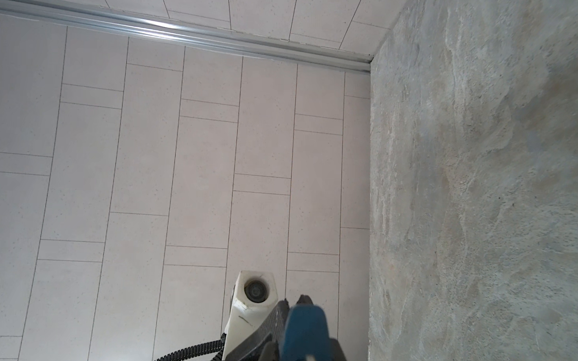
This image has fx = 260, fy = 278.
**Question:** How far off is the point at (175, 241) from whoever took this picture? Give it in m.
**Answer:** 0.563 metres

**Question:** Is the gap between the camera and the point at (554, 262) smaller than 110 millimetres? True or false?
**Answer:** false

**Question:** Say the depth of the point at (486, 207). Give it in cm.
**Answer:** 27.8 centimetres

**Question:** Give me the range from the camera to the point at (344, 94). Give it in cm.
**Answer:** 68.4 centimetres

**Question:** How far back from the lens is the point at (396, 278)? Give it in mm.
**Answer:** 428 millimetres

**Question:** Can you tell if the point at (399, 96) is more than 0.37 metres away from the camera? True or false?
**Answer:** true

